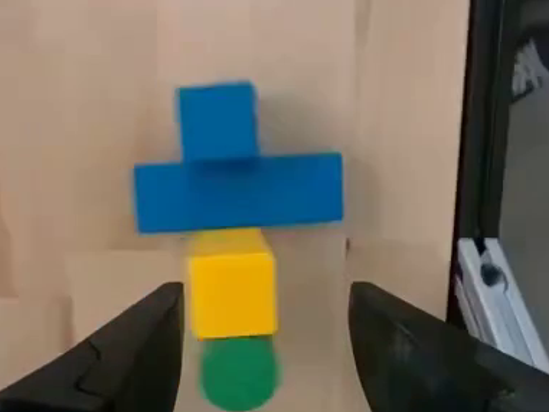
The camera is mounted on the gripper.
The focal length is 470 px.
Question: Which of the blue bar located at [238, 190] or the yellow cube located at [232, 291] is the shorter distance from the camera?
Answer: the yellow cube

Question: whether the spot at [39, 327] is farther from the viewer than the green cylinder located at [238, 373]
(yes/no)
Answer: yes

